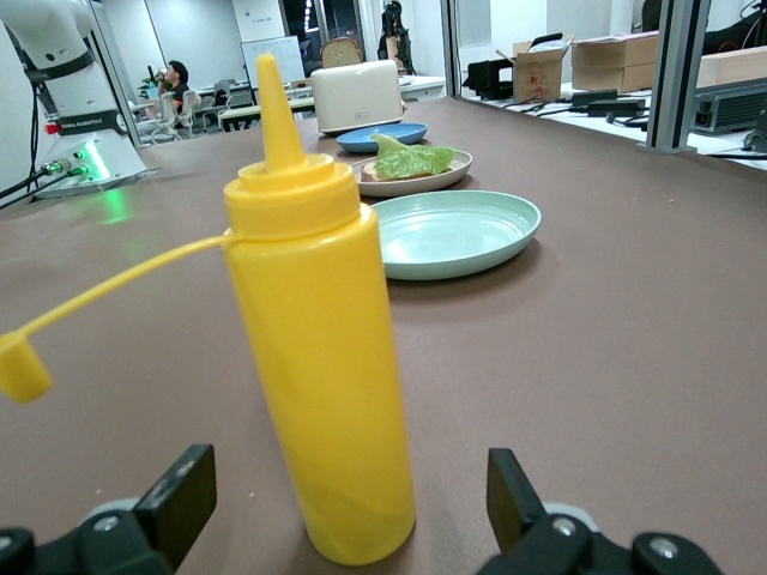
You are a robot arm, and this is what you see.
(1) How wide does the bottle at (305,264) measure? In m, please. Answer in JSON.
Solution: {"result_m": 0.043}
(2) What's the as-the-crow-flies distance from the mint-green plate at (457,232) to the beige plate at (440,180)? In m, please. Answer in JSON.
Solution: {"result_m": 0.176}
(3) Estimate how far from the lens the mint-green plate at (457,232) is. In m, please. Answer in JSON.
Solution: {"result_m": 0.464}
